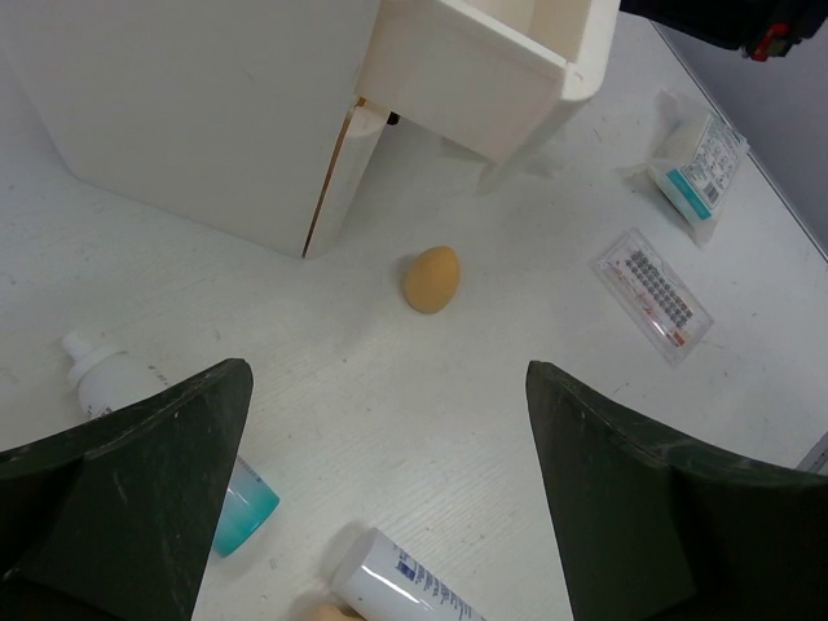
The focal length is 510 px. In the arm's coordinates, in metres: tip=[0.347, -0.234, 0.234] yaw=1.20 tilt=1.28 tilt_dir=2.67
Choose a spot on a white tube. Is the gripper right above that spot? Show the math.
White tube: pixel (403, 589)
Where the gripper would land: (296, 451)
Gap right in the picture ~ 0.063 m
Gap up in the picture ~ -0.080 m
Picture right, in the arm's axes = (cos(yaw), sin(yaw)) = (cos(1.20), sin(1.20)) = (0.362, 0.932)
Picture up, in the arm's axes = (-sin(yaw), cos(yaw)) = (-0.932, 0.362)
Move = gap right * picture right + gap up * picture up = 0.063 * (0.362, 0.932) + (-0.080) * (-0.932, 0.362) = (0.097, 0.030) m
Target = tip + move = (0.347, -0.234) + (0.097, 0.030) = (0.444, -0.204) m
Distance to move = sqrt(0.097**2 + 0.030**2) = 0.102 m
Lined up (within 0.02 m)? 0.102 >= 0.02, so no
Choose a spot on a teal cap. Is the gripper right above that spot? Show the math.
Teal cap: pixel (243, 512)
Where the gripper would land: (296, 451)
Gap right in the picture ~ -0.031 m
Gap up in the picture ~ -0.039 m
Picture right, in the arm's axes = (cos(yaw), sin(yaw)) = (cos(1.20), sin(1.20)) = (0.362, 0.932)
Picture up, in the arm's axes = (-sin(yaw), cos(yaw)) = (-0.932, 0.362)
Move = gap right * picture right + gap up * picture up = -0.031 * (0.362, 0.932) + (-0.039) * (-0.932, 0.362) = (0.025, -0.043) m
Target = tip + move = (0.347, -0.234) + (0.025, -0.043) = (0.372, -0.277) m
Distance to move = sqrt(0.025**2 + (-0.043)**2) = 0.050 m
Lined up (within 0.02 m)? 0.050 >= 0.02, so no
